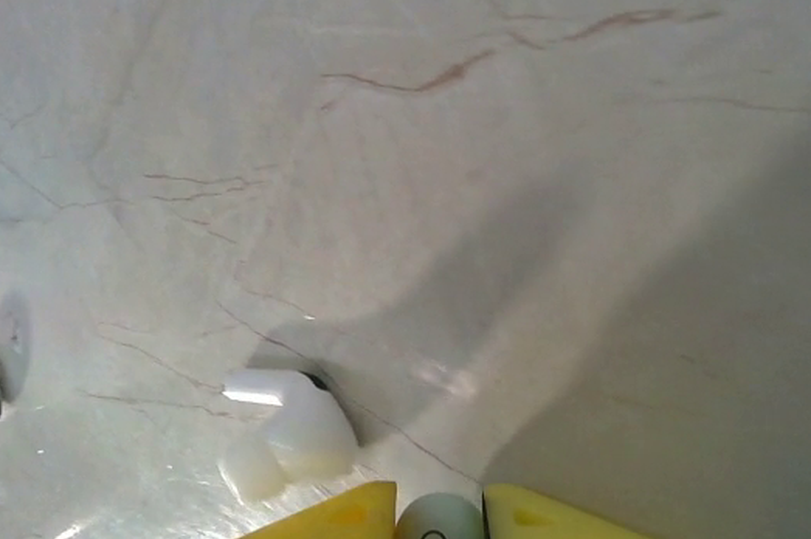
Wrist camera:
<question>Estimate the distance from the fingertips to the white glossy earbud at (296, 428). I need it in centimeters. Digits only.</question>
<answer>2.8</answer>
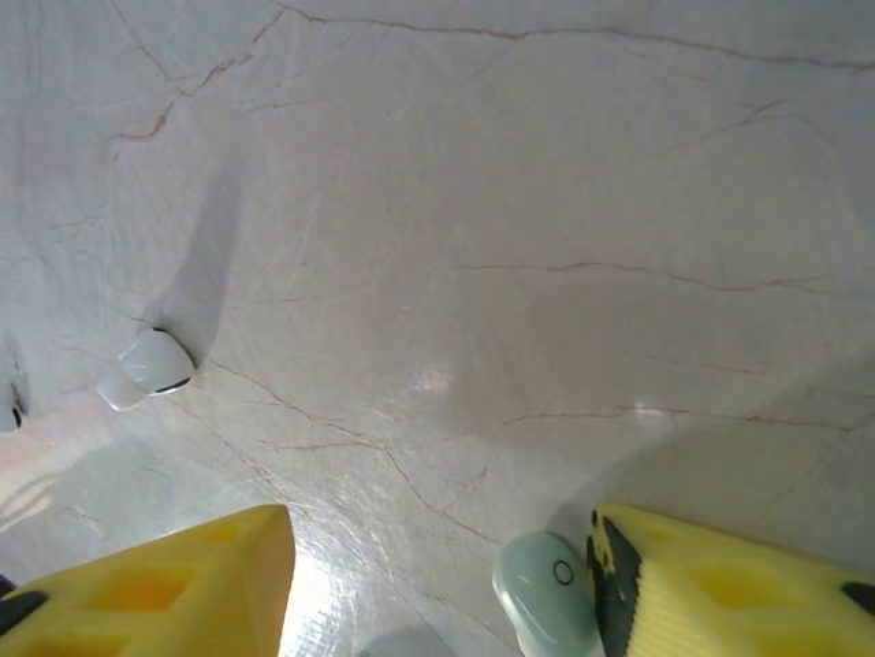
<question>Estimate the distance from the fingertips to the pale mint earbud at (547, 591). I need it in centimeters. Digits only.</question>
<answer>2.0</answer>
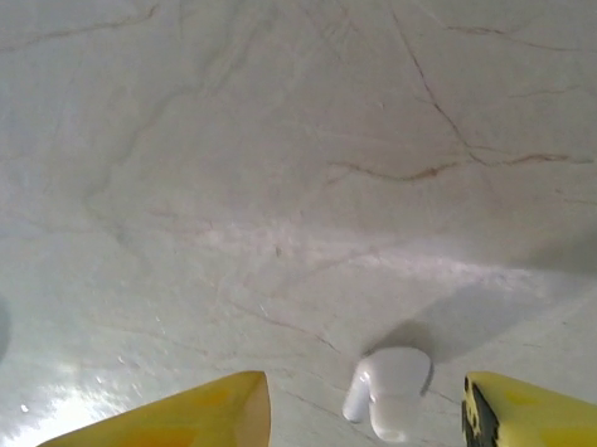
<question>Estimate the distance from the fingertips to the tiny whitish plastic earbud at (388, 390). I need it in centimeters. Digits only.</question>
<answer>3.5</answer>
